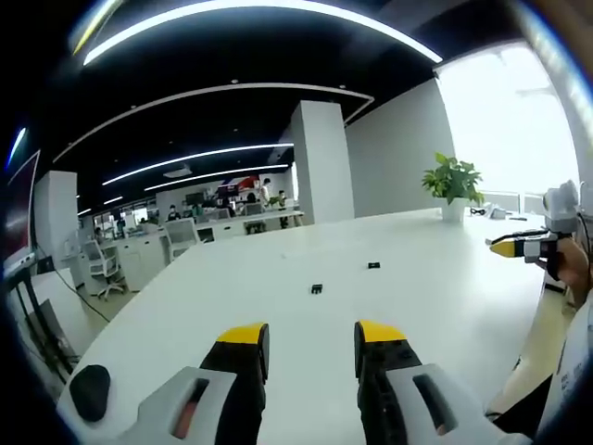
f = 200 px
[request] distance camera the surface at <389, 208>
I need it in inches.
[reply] 97.6 inches from the camera.
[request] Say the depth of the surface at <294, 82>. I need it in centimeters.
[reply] Around 218.4 centimeters.
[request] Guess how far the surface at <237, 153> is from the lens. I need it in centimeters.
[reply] 446.1 centimeters.
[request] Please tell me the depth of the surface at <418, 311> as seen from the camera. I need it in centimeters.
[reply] The camera is 21.3 centimeters from the surface at <418, 311>.
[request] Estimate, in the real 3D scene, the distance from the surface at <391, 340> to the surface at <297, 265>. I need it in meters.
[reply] It's about 0.382 meters.
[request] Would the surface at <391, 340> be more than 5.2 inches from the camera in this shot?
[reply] no
